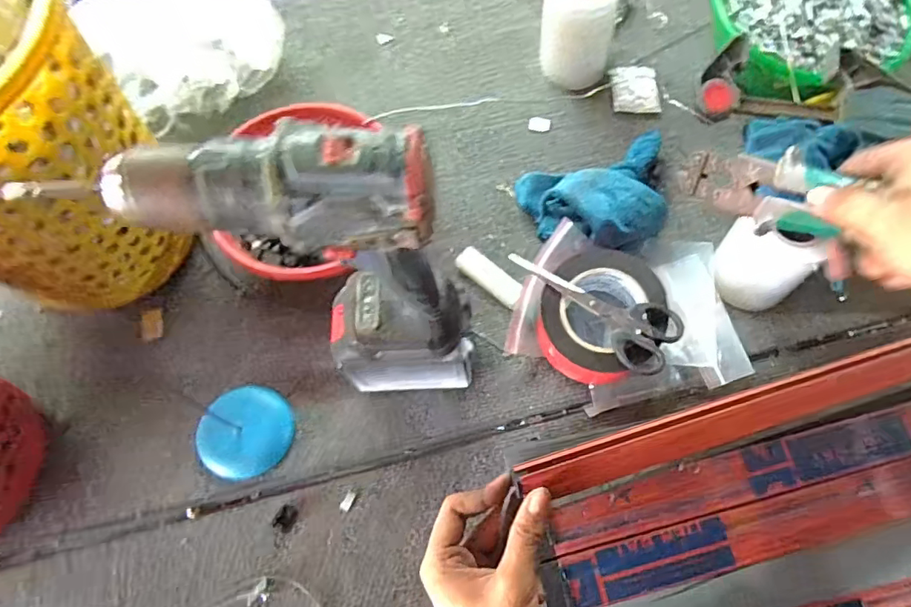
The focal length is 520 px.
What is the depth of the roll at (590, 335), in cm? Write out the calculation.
Edges: (595, 247), (595, 385)
Physical size ≈ 13.7 cm
Size in the image = 385 − 247 = 138 px
Depth = focal length × physical size / size in the image = 520 × 13.7 / 138 = 51.6 cm
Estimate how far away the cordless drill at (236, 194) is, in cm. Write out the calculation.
Edges: (0, 194), (434, 194)
Physical size ≈ 30.6 cm
Size in the image = 434 − 0 = 434 px
Depth = focal length × physical size / size in the image = 520 × 30.6 / 434 = 36.7 cm
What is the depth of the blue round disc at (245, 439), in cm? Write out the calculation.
Edges: (194, 433), (295, 433)
Physical size ≈ 9.5 cm
Size in the image = 295 − 194 = 101 px
Depth = focal length × physical size / size in the image = 520 × 9.5 / 101 = 48.9 cm
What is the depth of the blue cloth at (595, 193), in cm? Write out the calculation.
Edges: (514, 194), (663, 194)
Physical size ≈ 16.0 cm
Size in the image = 663 − 514 = 149 px
Depth = focal length × physical size / size in the image = 520 × 16.0 / 149 = 55.8 cm
